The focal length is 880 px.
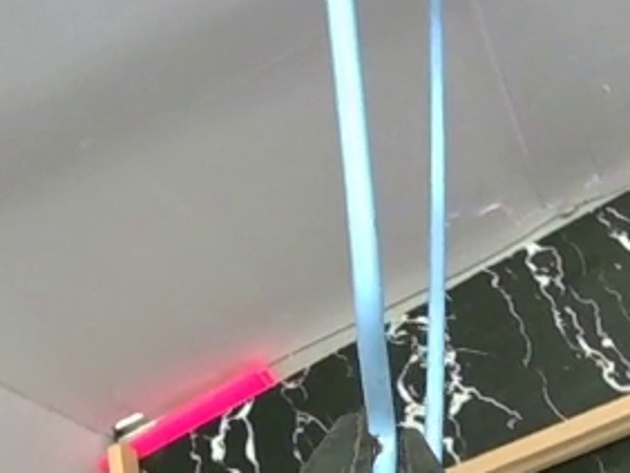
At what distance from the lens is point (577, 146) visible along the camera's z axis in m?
0.617

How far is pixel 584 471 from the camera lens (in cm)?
54.7

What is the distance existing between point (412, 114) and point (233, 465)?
295 millimetres

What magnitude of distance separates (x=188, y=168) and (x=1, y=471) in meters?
0.244

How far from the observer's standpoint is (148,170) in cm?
53.6

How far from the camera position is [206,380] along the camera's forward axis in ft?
2.291

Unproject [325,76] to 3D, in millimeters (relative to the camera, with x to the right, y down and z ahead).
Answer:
(7, -91, 522)

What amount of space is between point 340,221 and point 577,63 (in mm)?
188

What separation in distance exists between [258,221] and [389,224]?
97 mm

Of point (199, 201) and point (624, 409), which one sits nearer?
point (624, 409)

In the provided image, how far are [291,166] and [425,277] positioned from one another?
16.6cm

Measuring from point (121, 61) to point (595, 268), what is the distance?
35.1cm

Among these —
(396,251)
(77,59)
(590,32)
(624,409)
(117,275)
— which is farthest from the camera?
(396,251)

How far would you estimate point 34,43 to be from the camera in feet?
1.507

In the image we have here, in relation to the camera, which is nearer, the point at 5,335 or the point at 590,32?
the point at 590,32

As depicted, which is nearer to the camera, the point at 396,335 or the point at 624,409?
the point at 624,409

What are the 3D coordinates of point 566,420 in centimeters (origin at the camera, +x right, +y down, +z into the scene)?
(16.9, 12.4, 57.0)

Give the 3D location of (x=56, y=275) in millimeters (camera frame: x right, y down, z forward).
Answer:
(-164, 26, 578)

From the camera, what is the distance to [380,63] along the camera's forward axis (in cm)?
52.6

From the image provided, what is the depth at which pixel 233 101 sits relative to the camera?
0.517 meters

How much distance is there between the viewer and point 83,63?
1.559 feet

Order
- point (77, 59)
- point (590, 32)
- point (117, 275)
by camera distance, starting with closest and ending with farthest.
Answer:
point (77, 59) < point (590, 32) < point (117, 275)

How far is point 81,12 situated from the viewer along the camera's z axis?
0.454m
